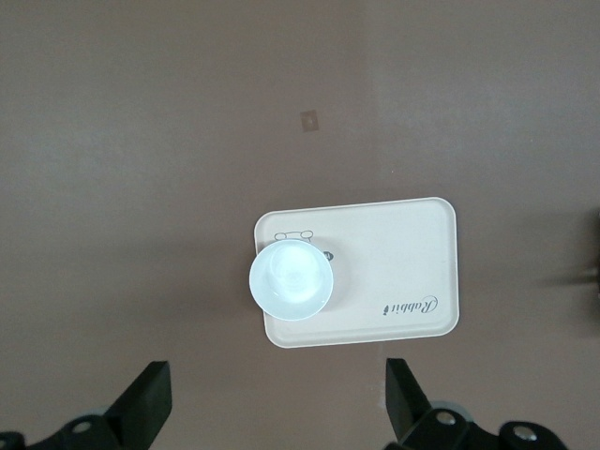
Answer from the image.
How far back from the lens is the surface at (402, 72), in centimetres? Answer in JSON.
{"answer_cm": 52.2}
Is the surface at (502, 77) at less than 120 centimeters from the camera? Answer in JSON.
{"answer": true}
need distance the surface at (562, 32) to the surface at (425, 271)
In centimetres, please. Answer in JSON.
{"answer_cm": 38.9}
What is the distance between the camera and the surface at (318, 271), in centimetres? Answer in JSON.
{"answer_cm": 54.2}
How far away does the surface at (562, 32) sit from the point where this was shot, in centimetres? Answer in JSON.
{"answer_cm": 50.9}
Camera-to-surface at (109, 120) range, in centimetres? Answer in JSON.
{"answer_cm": 54.2}
